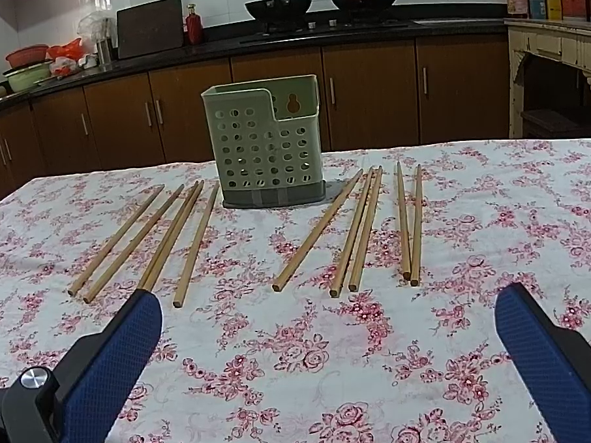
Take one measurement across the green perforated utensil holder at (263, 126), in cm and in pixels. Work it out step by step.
Actual size ≈ 12.8 cm
Opposite edges: (213, 150), (318, 137)
Size in pixels = √((318 - 213)² + (150 - 137)²) = 106 px
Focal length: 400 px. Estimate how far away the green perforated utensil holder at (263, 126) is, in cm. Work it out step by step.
Distance from the camera = focal length · actual size / size in pixels = 400 · 12.8 / 106 = 48.3 cm
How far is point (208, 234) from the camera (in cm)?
43.7
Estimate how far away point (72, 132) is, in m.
1.719
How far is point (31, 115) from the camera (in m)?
1.670
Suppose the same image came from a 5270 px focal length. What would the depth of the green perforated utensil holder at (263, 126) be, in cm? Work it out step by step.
Distance from the camera = focal length · actual size / size in pixels = 5270 · 12.8 / 106 = 636.4 cm
